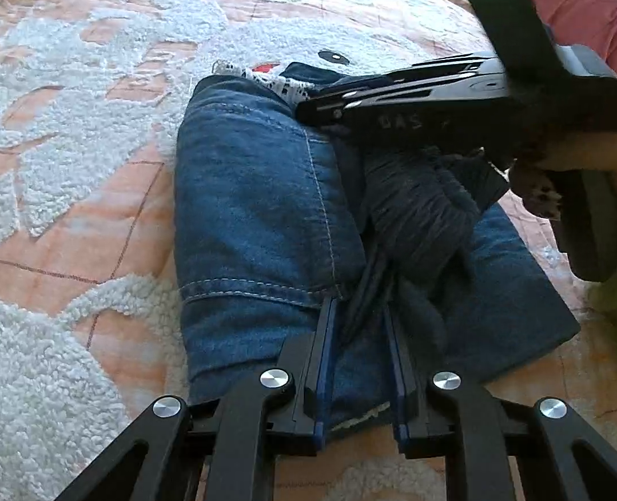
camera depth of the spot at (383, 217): 13.5 centimeters.
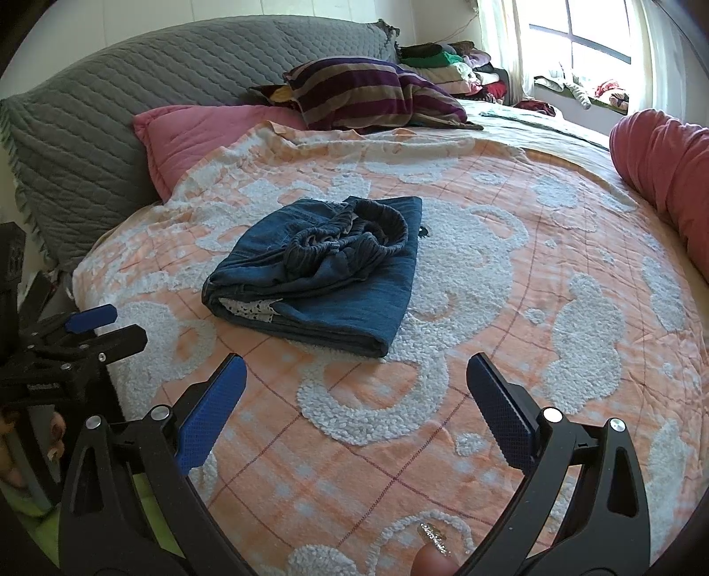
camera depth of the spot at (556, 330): 19.6 centimeters.
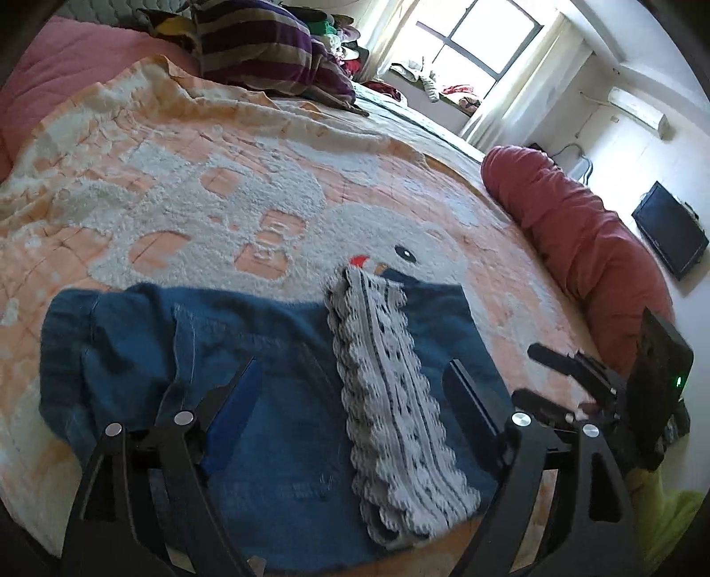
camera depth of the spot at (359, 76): 187.3 centimeters.
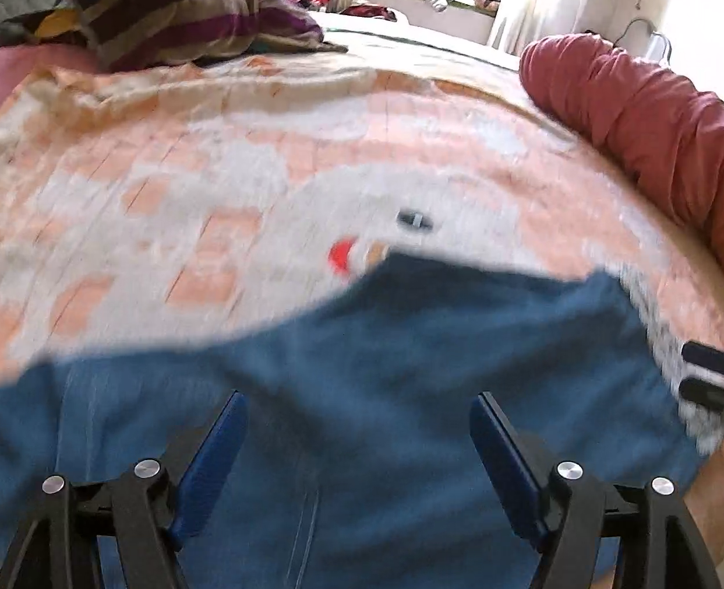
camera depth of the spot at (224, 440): 8.9 centimeters.
